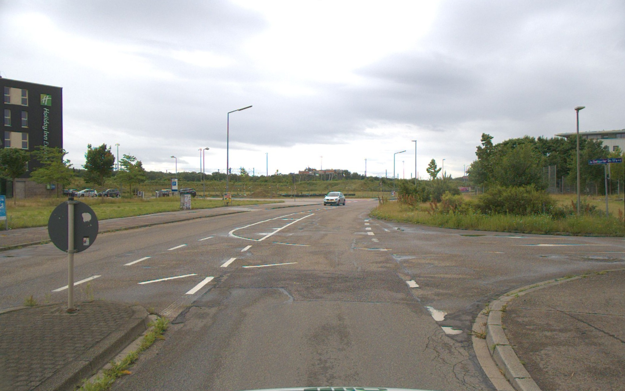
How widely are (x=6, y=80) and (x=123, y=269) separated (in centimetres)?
7716

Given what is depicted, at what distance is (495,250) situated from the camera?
14.6 metres

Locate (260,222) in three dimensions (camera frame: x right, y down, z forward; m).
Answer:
(-2.89, 1.45, 26.84)

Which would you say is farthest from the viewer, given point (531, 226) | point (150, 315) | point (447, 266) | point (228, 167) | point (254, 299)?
point (228, 167)

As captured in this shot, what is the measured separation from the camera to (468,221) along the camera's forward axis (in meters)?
25.7

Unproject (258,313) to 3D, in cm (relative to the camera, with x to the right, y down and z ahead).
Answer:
(-79, 153, 698)

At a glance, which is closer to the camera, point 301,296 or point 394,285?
point 301,296

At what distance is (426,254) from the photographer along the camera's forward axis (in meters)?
13.8

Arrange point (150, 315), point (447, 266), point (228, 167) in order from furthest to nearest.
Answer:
point (228, 167), point (447, 266), point (150, 315)

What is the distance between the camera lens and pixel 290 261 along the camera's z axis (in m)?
12.4

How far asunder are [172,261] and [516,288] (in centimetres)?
732

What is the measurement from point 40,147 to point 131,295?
80149 mm

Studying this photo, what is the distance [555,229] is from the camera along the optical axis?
22675mm

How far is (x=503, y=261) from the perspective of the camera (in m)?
12.5

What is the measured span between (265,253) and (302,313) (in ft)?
22.7

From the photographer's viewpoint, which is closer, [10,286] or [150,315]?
[150,315]

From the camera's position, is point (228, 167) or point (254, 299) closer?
point (254, 299)

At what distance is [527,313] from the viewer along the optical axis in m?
6.53

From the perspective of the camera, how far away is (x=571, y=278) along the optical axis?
395 inches

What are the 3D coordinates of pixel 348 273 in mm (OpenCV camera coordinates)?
(602, 1529, 10338)

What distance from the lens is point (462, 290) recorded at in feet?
28.8

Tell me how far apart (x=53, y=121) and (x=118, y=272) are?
7908 centimetres

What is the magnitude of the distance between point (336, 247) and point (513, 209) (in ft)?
42.9
